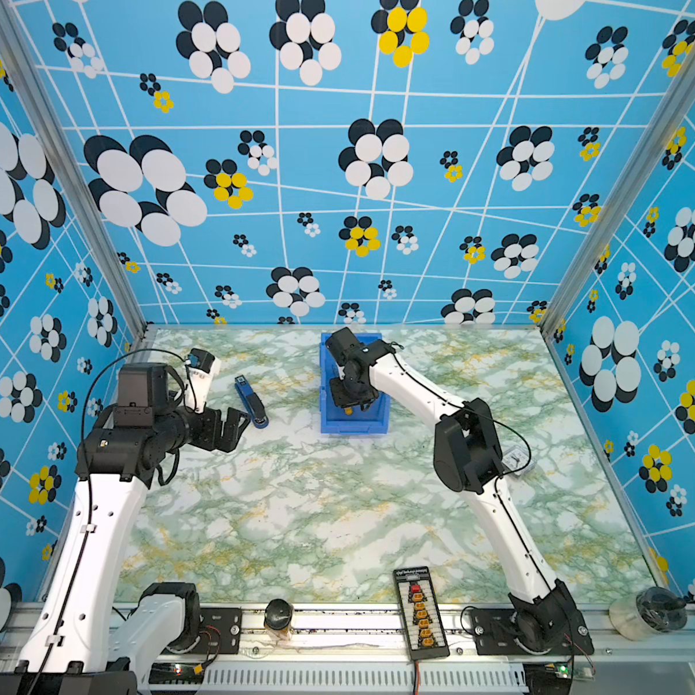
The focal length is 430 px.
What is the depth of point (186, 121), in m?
0.85
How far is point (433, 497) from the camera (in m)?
0.91
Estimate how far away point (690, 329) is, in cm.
78.6
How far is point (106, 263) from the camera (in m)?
1.06
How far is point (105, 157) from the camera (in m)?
0.89
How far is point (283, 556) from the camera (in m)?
0.84
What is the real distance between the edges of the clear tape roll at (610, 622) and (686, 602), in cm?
14.1
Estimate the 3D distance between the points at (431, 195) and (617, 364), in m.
0.58
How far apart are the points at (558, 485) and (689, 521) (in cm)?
21.6
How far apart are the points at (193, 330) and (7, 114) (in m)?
0.61
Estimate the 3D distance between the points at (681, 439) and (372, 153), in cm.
82.6
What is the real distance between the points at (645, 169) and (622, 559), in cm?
78.0
